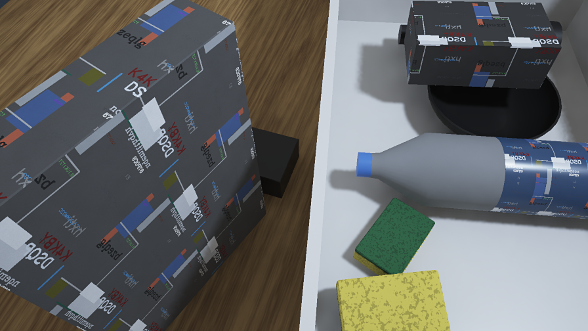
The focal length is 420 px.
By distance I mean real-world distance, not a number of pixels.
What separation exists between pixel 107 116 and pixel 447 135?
0.375 m

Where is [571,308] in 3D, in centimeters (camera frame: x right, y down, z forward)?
(29.9, 15.4, 45.2)

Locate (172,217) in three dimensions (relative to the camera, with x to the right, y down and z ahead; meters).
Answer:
(-0.102, 0.043, 0.350)

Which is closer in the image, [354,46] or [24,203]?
[24,203]

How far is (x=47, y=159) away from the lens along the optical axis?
22.7 cm

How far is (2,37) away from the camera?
73.5 cm

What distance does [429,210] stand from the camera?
1.713ft

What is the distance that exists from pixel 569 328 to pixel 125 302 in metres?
0.445

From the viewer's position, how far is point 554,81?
0.641 meters

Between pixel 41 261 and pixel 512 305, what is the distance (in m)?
0.450

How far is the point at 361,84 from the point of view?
647 mm

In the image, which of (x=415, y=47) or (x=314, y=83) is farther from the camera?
(x=314, y=83)

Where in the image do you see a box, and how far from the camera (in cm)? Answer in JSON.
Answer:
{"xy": [479, 44], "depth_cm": 51.5}

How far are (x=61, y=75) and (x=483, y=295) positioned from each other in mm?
453

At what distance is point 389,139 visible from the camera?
58.6 cm

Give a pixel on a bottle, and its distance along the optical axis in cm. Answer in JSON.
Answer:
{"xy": [485, 173], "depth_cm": 45.6}

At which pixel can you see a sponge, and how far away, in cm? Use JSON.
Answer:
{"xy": [394, 239], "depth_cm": 47.4}

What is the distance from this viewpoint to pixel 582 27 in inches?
25.88

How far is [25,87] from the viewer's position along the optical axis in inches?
26.14

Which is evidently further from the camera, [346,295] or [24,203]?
[346,295]
